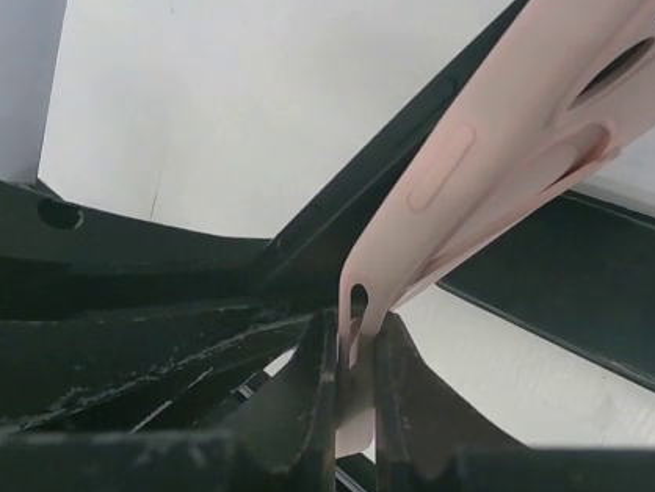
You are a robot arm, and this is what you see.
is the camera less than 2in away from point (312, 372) No
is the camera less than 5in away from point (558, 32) Yes
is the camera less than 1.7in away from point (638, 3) No
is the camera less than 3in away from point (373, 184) No
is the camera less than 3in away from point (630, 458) Yes
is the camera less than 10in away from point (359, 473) No
